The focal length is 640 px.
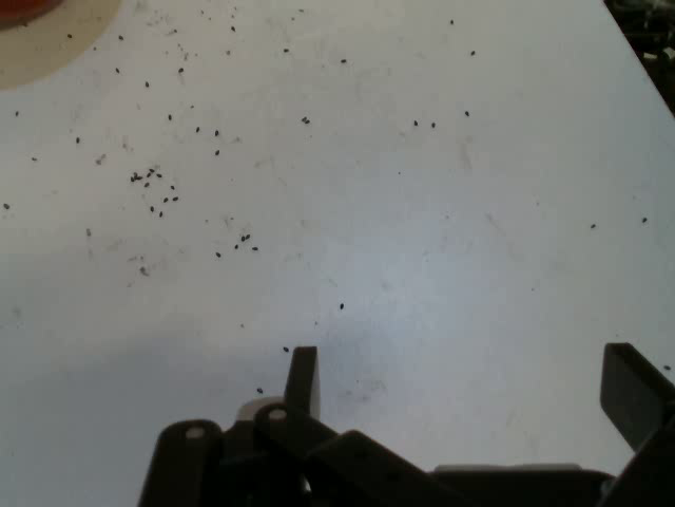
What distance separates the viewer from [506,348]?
316 millimetres

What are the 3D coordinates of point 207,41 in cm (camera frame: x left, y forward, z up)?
(7.5, 37.2, 12.3)

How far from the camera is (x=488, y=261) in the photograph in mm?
330

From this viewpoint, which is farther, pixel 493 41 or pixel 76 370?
pixel 493 41

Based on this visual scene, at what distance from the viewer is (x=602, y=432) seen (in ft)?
0.995

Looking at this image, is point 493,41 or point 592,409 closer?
point 592,409

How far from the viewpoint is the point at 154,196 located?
34.4 cm

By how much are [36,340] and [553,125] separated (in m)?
0.293

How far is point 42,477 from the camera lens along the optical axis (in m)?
0.302

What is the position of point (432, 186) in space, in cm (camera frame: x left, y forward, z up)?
(-5.1, 34.3, 3.6)

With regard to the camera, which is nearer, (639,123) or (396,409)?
(396,409)

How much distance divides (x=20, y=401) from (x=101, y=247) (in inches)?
3.32

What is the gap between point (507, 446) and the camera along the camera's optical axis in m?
0.302

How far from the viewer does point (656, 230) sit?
13.12 inches

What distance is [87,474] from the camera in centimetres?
30.3

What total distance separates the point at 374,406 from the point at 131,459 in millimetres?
118

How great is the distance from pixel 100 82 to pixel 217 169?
8.8 cm

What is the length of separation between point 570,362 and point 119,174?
9.95 inches

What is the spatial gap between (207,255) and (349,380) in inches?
3.87

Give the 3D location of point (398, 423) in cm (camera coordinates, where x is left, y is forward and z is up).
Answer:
(-2.9, 30.6, -8.1)

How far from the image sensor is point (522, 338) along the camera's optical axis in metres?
0.317
